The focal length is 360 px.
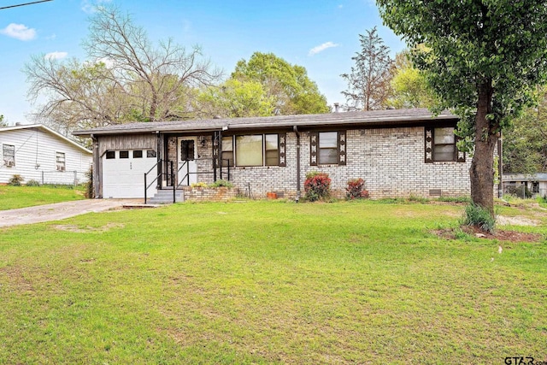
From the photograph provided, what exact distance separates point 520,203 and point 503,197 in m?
1.69

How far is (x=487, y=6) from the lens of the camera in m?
5.59

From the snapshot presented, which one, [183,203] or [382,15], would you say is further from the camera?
[183,203]

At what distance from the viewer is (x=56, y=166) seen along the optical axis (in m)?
24.1

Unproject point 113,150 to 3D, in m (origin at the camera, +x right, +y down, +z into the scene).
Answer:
(-6.62, -1.31, 14.93)

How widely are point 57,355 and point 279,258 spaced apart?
273 cm

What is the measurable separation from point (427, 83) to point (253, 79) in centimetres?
3081

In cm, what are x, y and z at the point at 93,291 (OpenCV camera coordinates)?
(-185, 112, 371)

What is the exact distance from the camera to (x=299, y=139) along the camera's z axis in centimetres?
1339

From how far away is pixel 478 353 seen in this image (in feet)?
8.71

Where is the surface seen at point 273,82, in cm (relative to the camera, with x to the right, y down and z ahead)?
(4, -999, 3606)

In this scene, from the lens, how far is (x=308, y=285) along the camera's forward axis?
385cm

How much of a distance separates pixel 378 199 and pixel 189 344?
10467 millimetres

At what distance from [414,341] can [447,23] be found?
18.2 feet

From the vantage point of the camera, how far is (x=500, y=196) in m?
12.3

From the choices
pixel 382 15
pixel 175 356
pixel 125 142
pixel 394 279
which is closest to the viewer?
pixel 175 356

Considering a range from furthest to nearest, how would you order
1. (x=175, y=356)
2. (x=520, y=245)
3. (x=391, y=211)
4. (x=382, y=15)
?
(x=391, y=211), (x=382, y=15), (x=520, y=245), (x=175, y=356)

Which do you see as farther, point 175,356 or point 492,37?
point 492,37

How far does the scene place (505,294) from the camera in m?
3.59

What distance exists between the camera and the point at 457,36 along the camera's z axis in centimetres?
609

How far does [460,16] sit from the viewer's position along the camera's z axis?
235 inches

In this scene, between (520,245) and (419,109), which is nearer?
(520,245)

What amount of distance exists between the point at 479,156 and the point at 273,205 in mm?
5885
